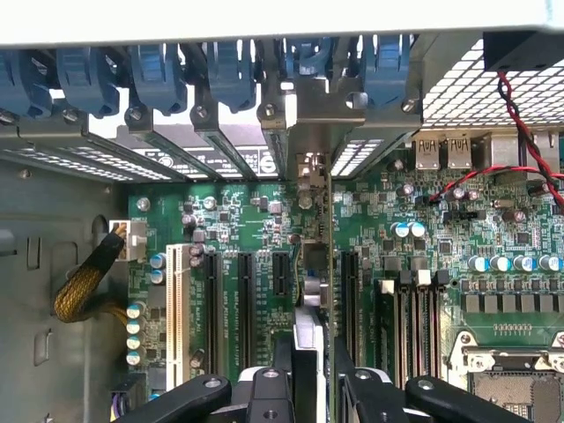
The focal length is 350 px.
How far is point (135, 182) from me, looking through this camera? Reply in plain English.
Maybe 20.8 centimeters.
Estimate the depth separation of point (542, 149) relative to point (538, 65). Reply in plain English.
by 9.6 centimeters
So how far away from us is point (55, 179) in this picture? Reply in plain English.
I'd estimate 16.2 centimeters.
In this picture, how far from the camera is point (523, 282)? Reply in plain English.
The depth is 20.3 centimeters.
